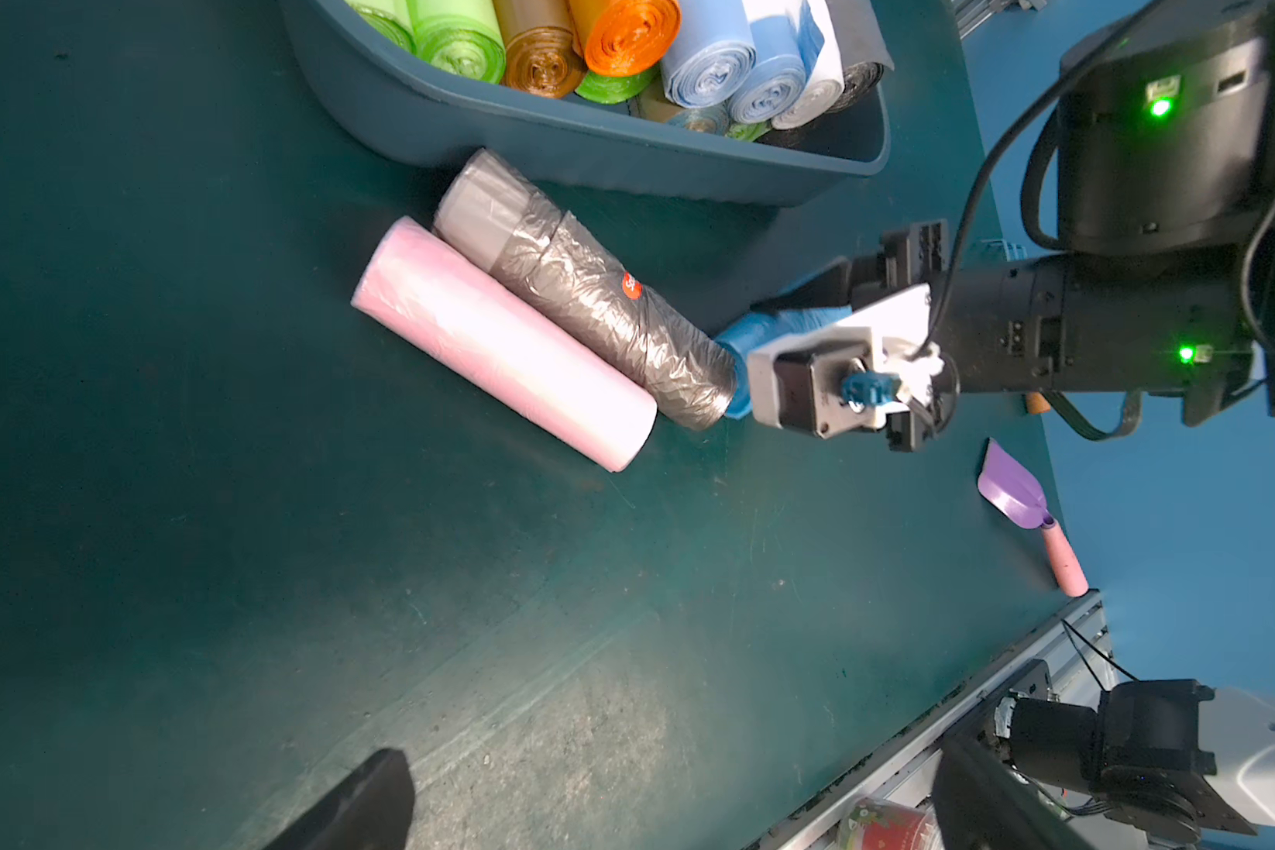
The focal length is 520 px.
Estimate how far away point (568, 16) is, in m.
0.235
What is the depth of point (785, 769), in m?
0.312
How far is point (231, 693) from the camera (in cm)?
17.4
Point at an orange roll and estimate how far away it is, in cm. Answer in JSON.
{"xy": [624, 7], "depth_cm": 22.0}
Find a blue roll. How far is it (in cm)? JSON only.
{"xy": [712, 56], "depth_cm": 24.6}
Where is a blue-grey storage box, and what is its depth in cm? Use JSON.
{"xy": [423, 114], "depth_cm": 18.8}
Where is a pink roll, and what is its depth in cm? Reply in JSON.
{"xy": [423, 288], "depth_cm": 19.3}
